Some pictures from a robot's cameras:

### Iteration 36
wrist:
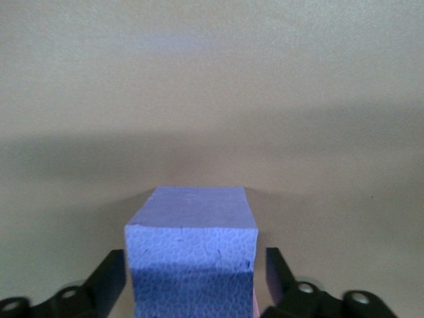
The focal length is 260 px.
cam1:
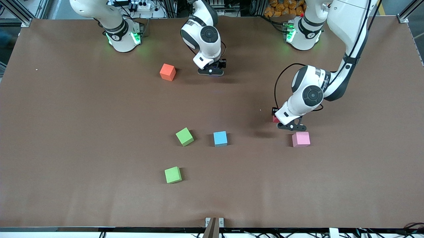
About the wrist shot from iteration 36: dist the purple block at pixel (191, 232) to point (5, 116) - 14.6 centimetres

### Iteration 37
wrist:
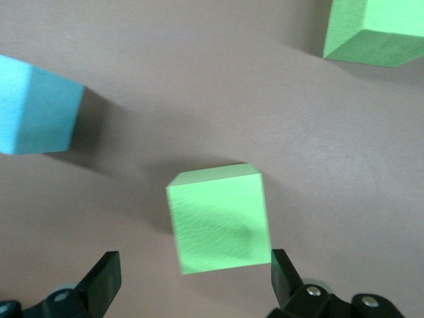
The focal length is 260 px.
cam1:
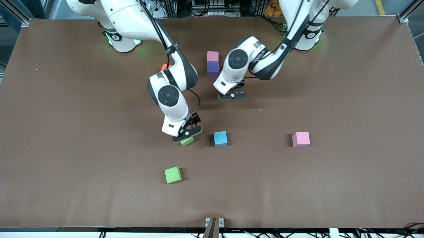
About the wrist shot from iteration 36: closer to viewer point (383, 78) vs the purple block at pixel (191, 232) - the purple block at pixel (191, 232)
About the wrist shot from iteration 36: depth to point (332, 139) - 16.5 centimetres
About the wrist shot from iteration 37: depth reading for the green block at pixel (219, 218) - 16.3 centimetres
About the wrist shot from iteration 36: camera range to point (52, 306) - 9.8 centimetres
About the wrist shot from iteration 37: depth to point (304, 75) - 21.1 centimetres
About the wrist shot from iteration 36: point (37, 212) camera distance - 18.6 centimetres
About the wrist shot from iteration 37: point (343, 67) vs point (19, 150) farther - point (343, 67)
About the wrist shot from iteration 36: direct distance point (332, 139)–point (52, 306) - 16.9 centimetres
